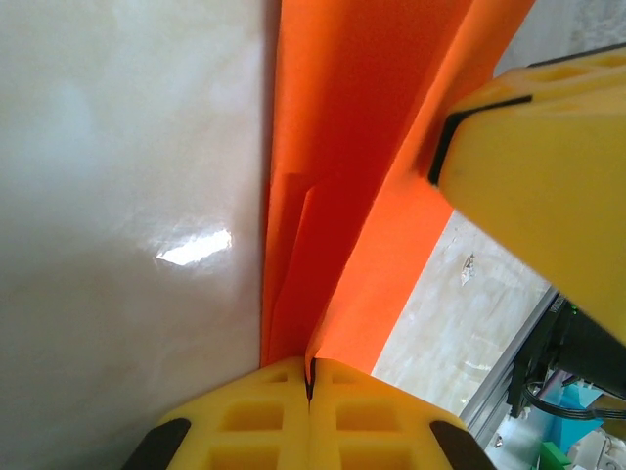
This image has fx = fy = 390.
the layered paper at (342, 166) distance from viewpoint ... 0.076 metres
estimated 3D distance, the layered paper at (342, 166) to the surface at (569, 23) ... 0.179 metres
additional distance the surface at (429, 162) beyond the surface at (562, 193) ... 0.033 metres
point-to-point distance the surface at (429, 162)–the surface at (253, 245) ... 0.046 metres
